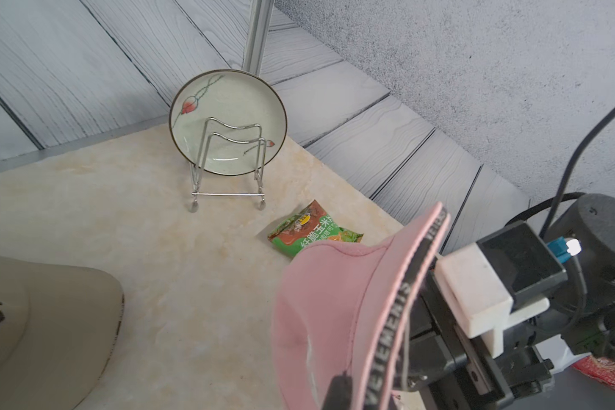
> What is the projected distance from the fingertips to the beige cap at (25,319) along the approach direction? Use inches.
~5.7 inches
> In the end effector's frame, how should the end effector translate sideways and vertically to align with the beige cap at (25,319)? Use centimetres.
31.7 centimetres left and 11.5 centimetres down
